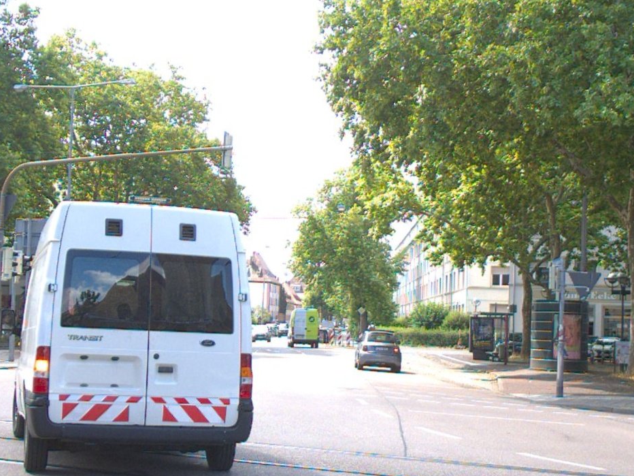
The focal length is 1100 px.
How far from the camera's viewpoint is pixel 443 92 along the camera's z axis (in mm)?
27915

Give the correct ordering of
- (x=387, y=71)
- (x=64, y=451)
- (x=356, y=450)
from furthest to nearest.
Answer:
(x=387, y=71)
(x=356, y=450)
(x=64, y=451)

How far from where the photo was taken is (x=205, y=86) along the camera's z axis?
7566 cm

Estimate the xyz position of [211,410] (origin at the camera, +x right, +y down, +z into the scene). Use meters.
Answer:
(-0.88, 1.38, 9.15)

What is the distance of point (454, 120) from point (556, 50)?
7415mm

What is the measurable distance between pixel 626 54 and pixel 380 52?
20.4 ft

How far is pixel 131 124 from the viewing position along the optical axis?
225 feet

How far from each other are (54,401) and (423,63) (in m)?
20.7

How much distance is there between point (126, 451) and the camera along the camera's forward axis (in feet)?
31.3

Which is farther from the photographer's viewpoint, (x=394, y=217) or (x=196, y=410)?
(x=394, y=217)

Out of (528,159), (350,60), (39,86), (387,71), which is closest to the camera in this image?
(387,71)

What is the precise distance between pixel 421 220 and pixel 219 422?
50695mm

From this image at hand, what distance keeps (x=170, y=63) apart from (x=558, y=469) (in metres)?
63.9

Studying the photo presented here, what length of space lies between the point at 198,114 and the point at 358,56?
46.8 metres

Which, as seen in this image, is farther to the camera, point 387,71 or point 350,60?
point 350,60

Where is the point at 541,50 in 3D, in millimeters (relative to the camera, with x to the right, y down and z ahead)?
(5118, -4058, 25456)

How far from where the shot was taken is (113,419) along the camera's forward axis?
8.87 meters

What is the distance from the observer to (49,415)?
873 centimetres

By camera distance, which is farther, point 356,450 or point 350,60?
point 350,60

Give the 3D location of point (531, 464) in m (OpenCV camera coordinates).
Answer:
(2.28, 2.29, 11.64)

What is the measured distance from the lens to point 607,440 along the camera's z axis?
14.7 m

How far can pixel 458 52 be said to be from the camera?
28.5 meters

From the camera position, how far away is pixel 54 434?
8.71 metres
